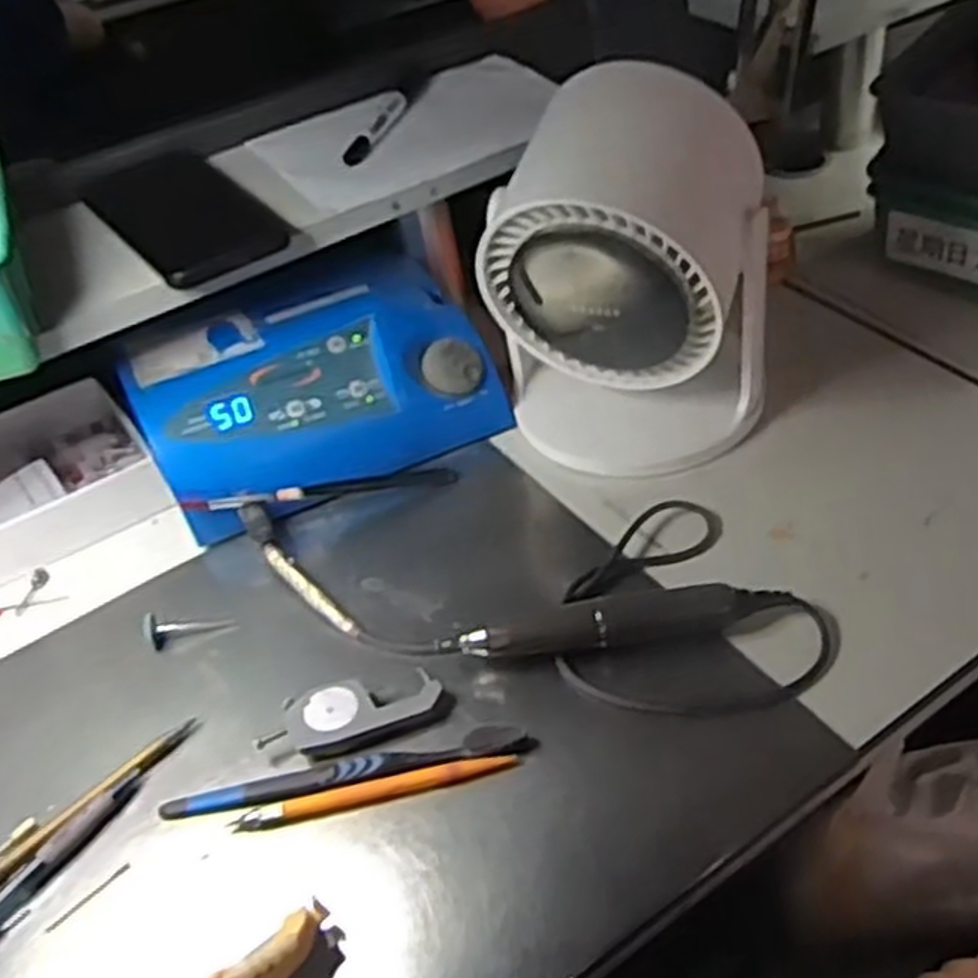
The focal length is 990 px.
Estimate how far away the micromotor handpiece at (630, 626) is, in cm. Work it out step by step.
Opposite edges: (458, 639), (805, 601)
Actual span ≈ 19.2 cm
Apparent span = √((805 - 458)² + (639 - 601)²) = 349 px
Distance = focal length × actual span / apparent span = 990 × 19.2 / 349 = 54.5 cm
